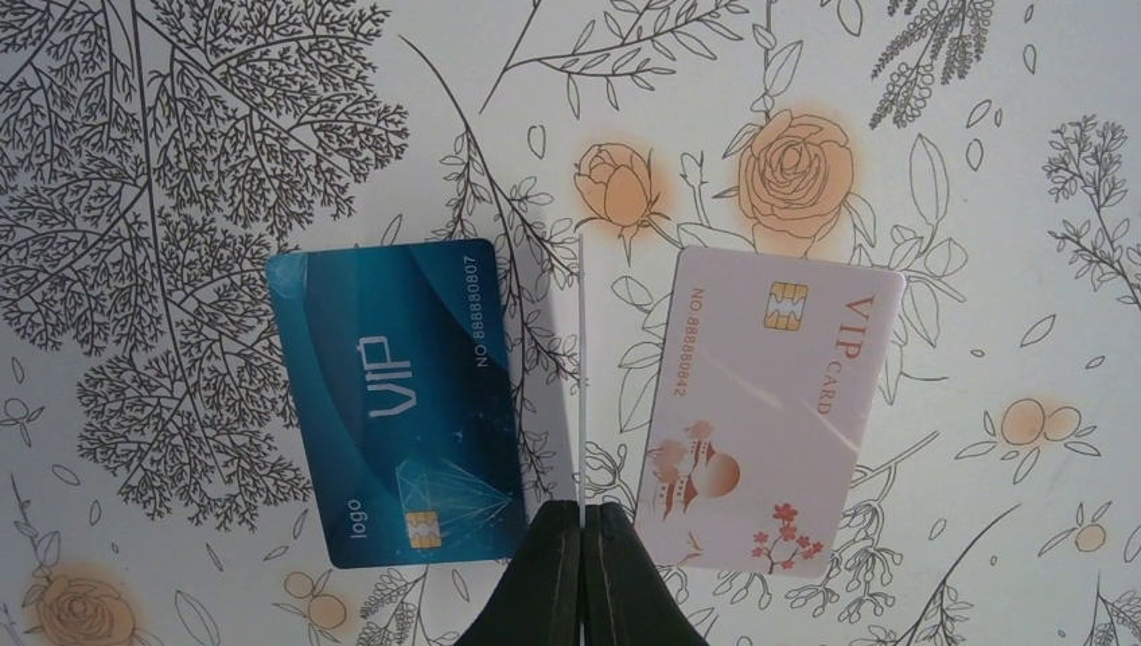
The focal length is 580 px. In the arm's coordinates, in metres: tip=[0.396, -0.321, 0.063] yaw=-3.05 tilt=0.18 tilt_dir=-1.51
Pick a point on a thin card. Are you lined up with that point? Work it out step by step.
Thin card: at (778, 330)
Where the gripper would land: (582, 408)
Gap right in the picture ≈ 0.048 m
Gap up in the picture ≈ 0.019 m
Picture right, in the arm's axes = (cos(yaw), sin(yaw)) = (cos(-3.05), sin(-3.05)) = (-0.996, -0.091)
Picture up, in the arm's axes = (-sin(yaw), cos(yaw)) = (0.091, -0.996)
Move = gap right × picture right + gap up × picture up = 0.048 × (-0.996, -0.091) + 0.019 × (0.091, -0.996) = (-0.046, -0.023) m
Goal = tip + move = (0.396, -0.321) + (-0.046, -0.023) = (0.350, -0.344) m
Distance to move = √((-0.046)² + (-0.023)²) = 0.051 m
Lined up (within 0.02 m)? 0.051 ≥ 0.02, so no
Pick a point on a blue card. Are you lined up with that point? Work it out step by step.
Blue card: at (386, 310)
Where the gripper would land: (582, 408)
Gap right in the picture ≈ -0.045 m
Gap up in the picture ≈ 0.026 m
Picture right, in the arm's axes = (cos(yaw), sin(yaw)) = (cos(-3.05), sin(-3.05)) = (-0.996, -0.091)
Picture up, in the arm's axes = (-sin(yaw), cos(yaw)) = (0.091, -0.996)
Move = gap right × picture right + gap up × picture up = -0.045 × (-0.996, -0.091) + 0.026 × (0.091, -0.996) = (0.047, -0.022) m
Goal = tip + move = (0.396, -0.321) + (0.047, -0.022) = (0.443, -0.343) m
Distance to move = √(0.047² + (-0.022)²) = 0.052 m
Lined up (within 0.02 m)? 0.052 ≥ 0.02, so no
